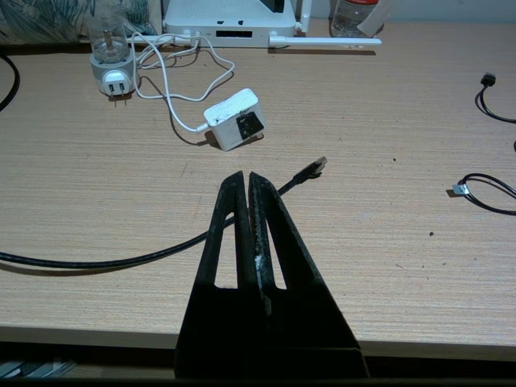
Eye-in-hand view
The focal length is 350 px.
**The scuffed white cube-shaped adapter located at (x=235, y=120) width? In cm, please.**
5.8 cm

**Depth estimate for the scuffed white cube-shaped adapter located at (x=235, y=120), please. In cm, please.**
38.2 cm

